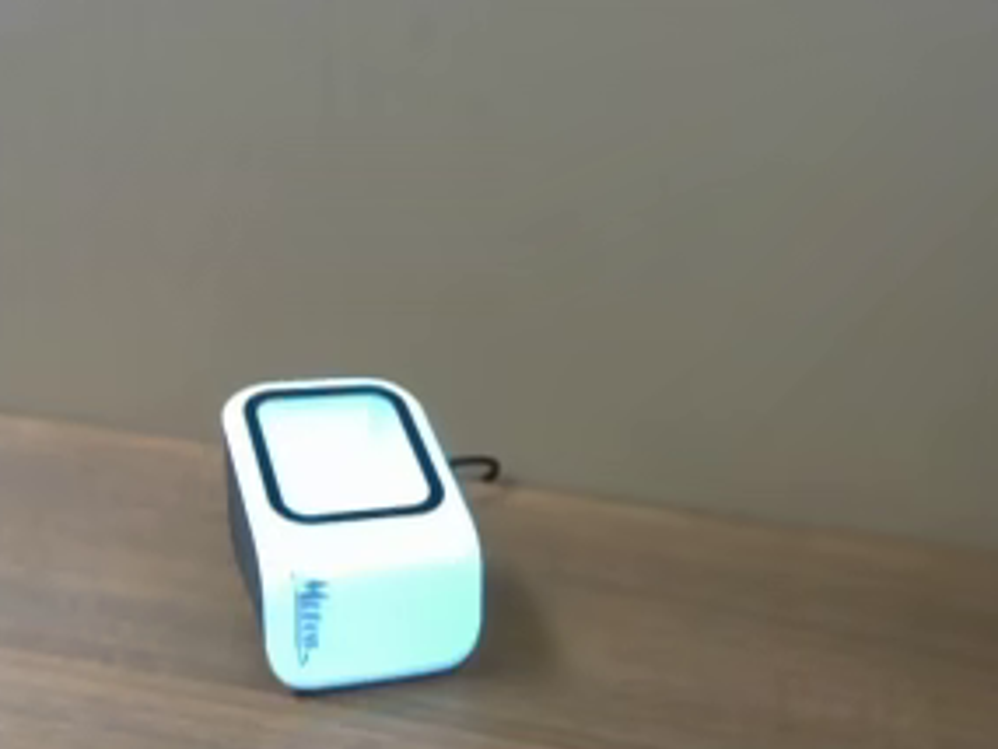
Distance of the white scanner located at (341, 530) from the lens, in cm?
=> 44.6
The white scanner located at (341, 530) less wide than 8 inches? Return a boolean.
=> True
